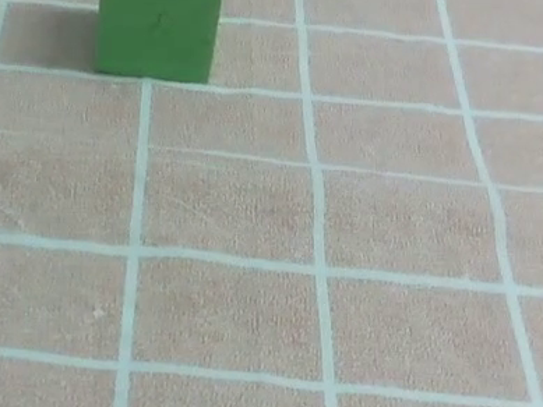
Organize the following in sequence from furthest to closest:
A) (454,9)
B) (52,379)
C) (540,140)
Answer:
(454,9) → (540,140) → (52,379)

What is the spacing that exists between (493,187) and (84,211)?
0.385ft

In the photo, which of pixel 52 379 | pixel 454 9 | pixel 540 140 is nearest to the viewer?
pixel 52 379

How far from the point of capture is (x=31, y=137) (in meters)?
0.35

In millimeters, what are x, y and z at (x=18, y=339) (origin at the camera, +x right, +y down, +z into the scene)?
(-59, 32, 293)

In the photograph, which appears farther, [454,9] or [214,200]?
[454,9]

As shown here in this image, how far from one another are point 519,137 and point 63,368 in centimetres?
16.9

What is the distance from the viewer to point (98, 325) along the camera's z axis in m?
0.30

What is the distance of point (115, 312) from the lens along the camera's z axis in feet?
1.00

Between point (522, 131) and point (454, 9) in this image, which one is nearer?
point (522, 131)

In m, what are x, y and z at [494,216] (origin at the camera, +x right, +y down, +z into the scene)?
(0.061, 0.004, 0.359)

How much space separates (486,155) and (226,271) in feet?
0.32

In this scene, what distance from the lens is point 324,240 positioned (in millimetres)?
340

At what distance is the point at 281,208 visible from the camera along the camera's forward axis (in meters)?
0.35

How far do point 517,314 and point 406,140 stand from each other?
0.243 feet

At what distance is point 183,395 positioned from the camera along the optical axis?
288 millimetres

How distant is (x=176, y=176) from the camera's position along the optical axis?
35.1cm

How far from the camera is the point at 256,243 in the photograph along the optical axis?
0.33 m

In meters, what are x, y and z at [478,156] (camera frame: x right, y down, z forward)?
(0.059, -0.013, 0.380)

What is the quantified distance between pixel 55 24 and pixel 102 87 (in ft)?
0.12

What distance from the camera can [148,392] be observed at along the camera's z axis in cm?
28.7
